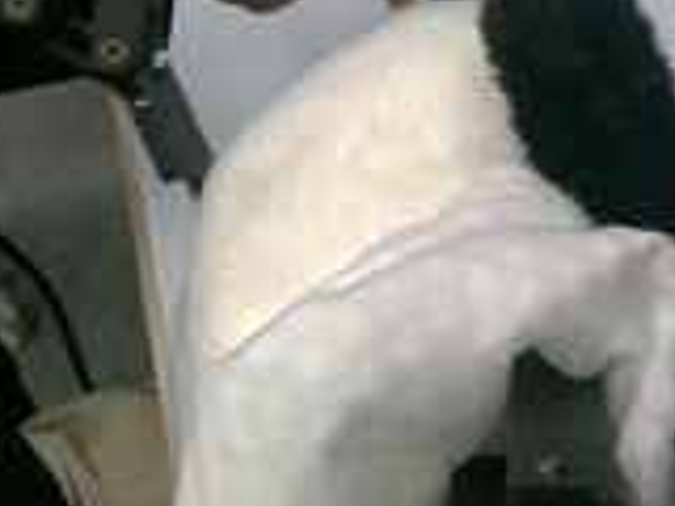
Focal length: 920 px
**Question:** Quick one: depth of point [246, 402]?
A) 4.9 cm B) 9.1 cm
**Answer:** B)

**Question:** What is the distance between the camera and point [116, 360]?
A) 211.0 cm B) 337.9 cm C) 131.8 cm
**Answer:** C)

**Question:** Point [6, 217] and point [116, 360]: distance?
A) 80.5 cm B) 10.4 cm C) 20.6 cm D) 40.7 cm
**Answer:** D)

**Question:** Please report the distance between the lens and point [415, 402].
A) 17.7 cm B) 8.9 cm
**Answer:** B)

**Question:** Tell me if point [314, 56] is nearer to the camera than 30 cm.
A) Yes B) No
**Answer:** B)

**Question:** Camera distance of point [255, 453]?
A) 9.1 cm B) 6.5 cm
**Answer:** A)

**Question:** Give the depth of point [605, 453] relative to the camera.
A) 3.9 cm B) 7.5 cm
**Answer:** B)

